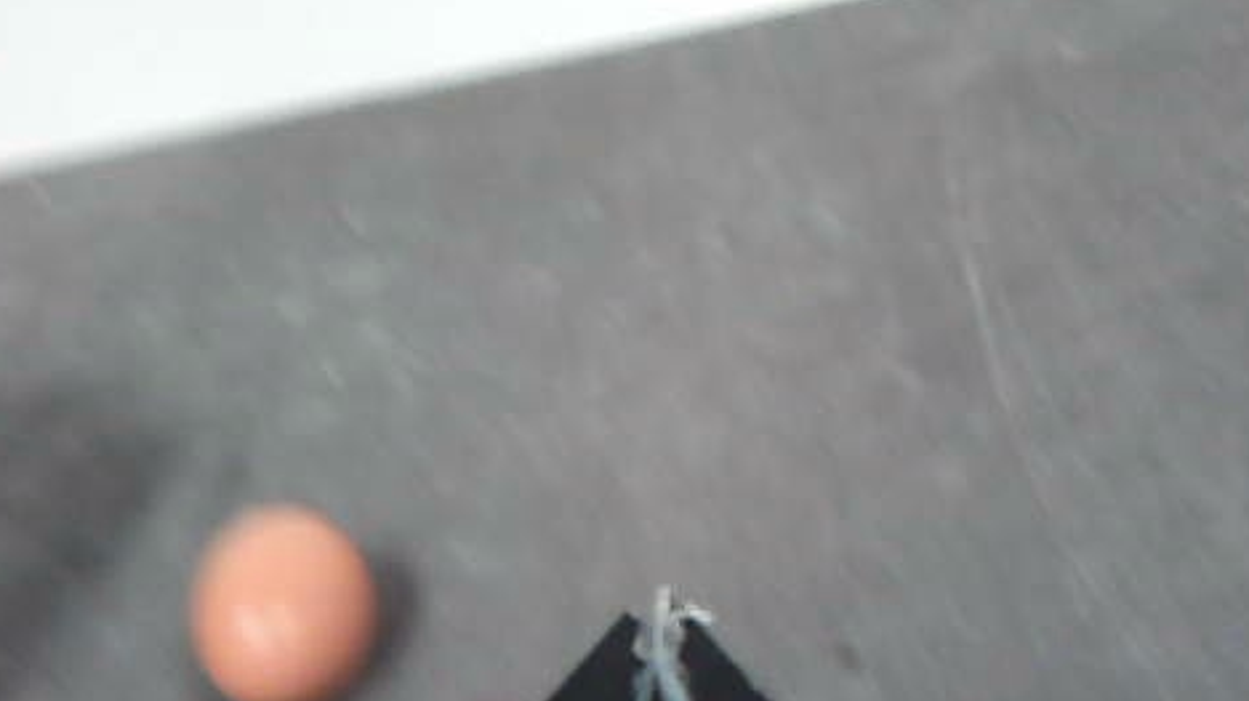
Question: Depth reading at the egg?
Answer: Roughly 0.296 m.

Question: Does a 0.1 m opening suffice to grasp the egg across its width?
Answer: Yes.

